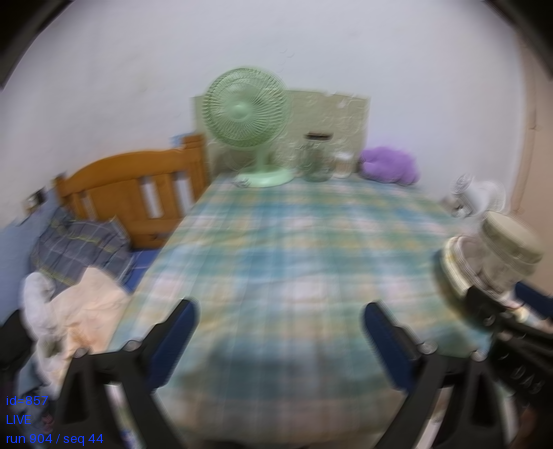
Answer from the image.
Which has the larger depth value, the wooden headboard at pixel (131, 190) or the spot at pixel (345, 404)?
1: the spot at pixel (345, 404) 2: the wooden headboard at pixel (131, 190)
2
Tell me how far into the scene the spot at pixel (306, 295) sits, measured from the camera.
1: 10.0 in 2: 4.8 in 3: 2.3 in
1
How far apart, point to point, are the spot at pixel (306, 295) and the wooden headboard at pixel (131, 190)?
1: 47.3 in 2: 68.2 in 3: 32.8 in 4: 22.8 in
3
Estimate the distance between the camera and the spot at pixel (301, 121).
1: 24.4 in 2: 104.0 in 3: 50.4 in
1
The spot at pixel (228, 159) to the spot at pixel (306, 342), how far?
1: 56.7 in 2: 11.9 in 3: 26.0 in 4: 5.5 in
3
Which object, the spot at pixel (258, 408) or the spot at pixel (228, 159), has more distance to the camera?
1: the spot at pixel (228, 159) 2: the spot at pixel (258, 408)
1
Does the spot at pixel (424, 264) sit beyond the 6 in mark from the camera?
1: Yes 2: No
1
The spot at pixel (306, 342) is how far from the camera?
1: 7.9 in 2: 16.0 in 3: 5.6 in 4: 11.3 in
1
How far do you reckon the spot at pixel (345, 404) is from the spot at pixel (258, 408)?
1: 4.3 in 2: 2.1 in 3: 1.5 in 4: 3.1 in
4
